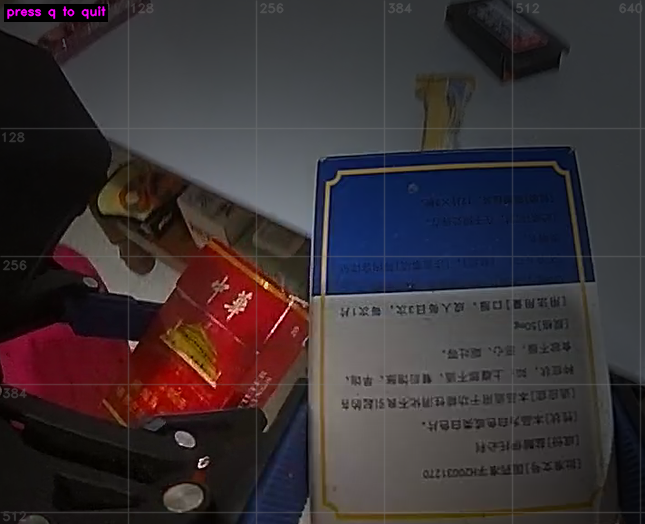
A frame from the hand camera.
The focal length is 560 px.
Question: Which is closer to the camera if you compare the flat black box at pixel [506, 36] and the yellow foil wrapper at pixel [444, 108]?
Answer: The yellow foil wrapper.

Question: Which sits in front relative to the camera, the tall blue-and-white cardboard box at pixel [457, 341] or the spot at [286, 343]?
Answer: The tall blue-and-white cardboard box at pixel [457, 341].

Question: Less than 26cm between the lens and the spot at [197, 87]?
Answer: No.

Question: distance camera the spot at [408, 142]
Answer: 33.8cm.

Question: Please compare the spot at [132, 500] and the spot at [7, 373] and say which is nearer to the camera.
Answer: The spot at [132, 500].

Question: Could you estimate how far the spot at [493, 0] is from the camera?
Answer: 38.7cm.

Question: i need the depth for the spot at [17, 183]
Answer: 9.0cm.

